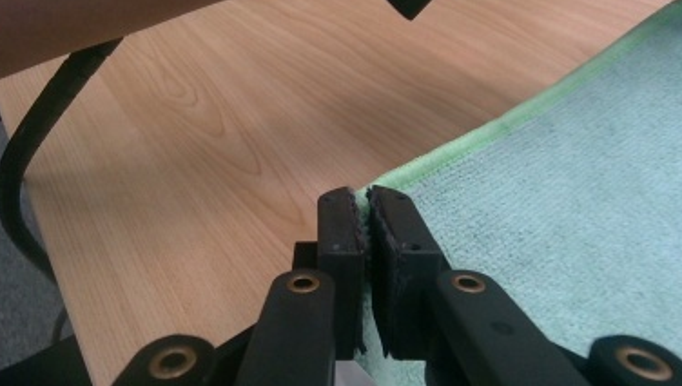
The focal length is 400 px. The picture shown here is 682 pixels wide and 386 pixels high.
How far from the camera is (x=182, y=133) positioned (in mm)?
223

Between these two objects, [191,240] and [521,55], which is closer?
[191,240]

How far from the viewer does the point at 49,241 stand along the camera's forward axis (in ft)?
0.57

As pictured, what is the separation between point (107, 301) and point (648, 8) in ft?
1.35

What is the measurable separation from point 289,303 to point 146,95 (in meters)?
0.23

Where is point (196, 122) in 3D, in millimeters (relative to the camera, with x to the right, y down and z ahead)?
(-85, -42, 229)

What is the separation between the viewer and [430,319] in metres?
0.07

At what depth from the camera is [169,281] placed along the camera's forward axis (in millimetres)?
161

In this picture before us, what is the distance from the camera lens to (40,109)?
177 millimetres

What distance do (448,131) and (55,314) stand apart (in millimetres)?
949

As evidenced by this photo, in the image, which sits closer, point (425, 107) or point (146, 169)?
point (146, 169)

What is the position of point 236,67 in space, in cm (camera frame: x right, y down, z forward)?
(-7.1, -8.5, 26.7)

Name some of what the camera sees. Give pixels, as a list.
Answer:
- cloth [579,205]

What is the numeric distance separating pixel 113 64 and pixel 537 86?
28.5cm

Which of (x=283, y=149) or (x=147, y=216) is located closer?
(x=147, y=216)

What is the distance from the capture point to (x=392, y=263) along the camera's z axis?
77mm

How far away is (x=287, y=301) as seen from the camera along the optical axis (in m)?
0.07

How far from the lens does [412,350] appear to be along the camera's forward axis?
3.07 inches
